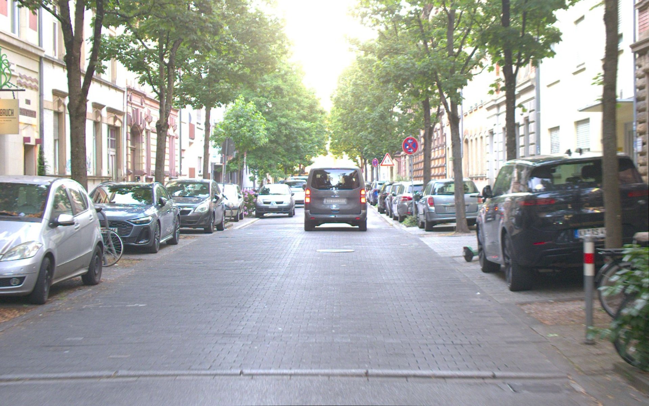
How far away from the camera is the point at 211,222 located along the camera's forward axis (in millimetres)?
32655

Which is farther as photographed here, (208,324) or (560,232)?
(560,232)

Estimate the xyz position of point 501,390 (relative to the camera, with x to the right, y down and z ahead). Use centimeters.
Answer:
(139, 147, 900)

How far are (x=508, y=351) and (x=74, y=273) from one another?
22.9 feet

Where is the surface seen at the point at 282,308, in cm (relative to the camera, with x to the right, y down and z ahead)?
(-48, 133, 1414)

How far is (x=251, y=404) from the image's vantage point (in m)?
8.30

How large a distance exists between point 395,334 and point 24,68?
20.0 metres

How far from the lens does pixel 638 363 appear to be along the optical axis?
878cm

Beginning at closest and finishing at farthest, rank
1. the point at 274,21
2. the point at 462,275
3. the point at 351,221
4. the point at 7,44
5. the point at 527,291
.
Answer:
1. the point at 527,291
2. the point at 462,275
3. the point at 7,44
4. the point at 351,221
5. the point at 274,21

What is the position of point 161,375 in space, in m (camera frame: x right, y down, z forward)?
(-1.32, 1.44, 9.49)

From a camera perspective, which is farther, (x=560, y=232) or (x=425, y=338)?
(x=560, y=232)

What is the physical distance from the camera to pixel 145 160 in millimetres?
48170

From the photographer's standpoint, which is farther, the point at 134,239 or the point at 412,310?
the point at 134,239

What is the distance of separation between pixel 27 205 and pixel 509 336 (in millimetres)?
6838

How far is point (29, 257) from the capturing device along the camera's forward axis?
14.3 metres

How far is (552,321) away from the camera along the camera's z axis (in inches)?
507

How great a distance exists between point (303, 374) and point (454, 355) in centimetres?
175

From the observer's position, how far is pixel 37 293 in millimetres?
14220

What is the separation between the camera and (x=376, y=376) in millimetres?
9463

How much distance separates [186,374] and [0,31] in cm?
1969

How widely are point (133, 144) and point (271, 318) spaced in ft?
106

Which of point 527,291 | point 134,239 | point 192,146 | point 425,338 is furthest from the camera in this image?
point 192,146

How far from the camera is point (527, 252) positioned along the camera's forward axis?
14.8 meters
